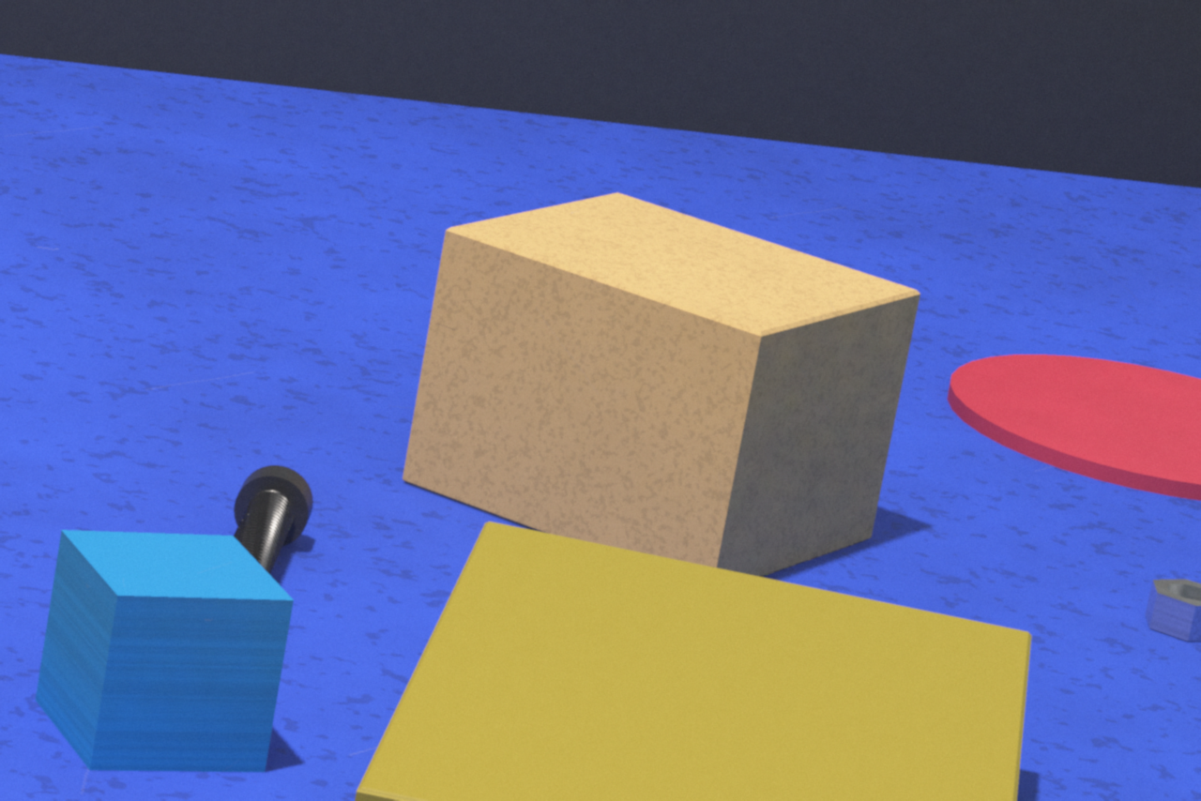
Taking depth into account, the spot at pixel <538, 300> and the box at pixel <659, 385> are 3 centimeters apart.
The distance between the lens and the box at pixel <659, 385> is 103 centimeters.
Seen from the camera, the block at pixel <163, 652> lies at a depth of 87 centimeters.
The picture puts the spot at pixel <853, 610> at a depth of 93 centimeters.
